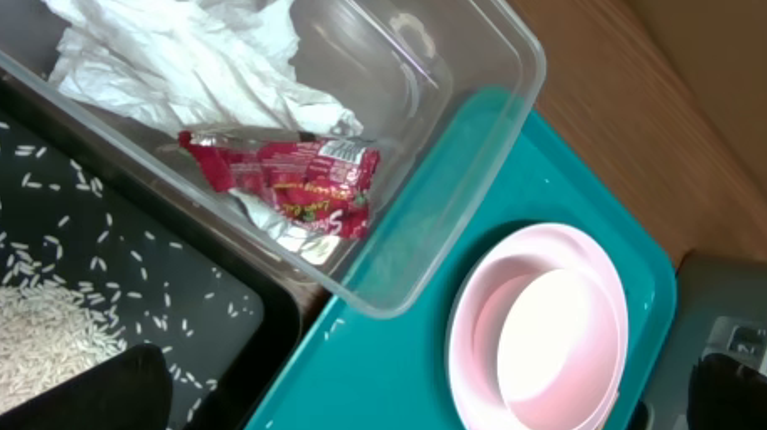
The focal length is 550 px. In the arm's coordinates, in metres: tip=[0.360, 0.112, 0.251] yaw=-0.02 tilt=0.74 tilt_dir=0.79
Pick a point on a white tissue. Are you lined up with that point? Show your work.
White tissue: pixel (180, 40)
Where the gripper would land if lowered straight down: (195, 259)
Offset right in the picture ≈ -0.017 m
Offset up in the picture ≈ 0.113 m
Picture right, in the arm's axes = (cos(yaw), sin(yaw)) = (cos(-0.02), sin(-0.02)) = (1.000, -0.020)
Picture up, in the arm's axes = (-sin(yaw), cos(yaw)) = (0.020, 1.000)
Move = offset right × picture right + offset up × picture up = -0.017 × (1.000, -0.020) + 0.113 × (0.020, 1.000) = (-0.015, 0.113) m
New position = tip + move = (0.360, 0.112) + (-0.015, 0.113) = (0.345, 0.225) m
Length of the move = √((-0.015)² + 0.113²) = 0.114 m
Lined up (within 0.02 m)? 0.114 ≥ 0.02, so no
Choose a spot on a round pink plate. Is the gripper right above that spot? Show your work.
Round pink plate: pixel (543, 248)
Where the gripper would land if lowered straight down: (195, 259)
Offset right in the picture ≈ 0.256 m
Offset up in the picture ≈ 0.000 m
Picture right, in the arm's axes = (cos(yaw), sin(yaw)) = (cos(-0.02), sin(-0.02)) = (1.000, -0.020)
Picture up, in the arm's axes = (-sin(yaw), cos(yaw)) = (0.020, 1.000)
Move = offset right × picture right + offset up × picture up = 0.256 × (1.000, -0.020) + 0.000 × (0.020, 1.000) = (0.256, -0.005) m
New position = tip + move = (0.360, 0.112) + (0.256, -0.005) = (0.616, 0.107) m
Length of the move = √(0.256² + (-0.005)²) = 0.256 m
Lined up (within 0.02 m)? 0.256 ≥ 0.02, so no
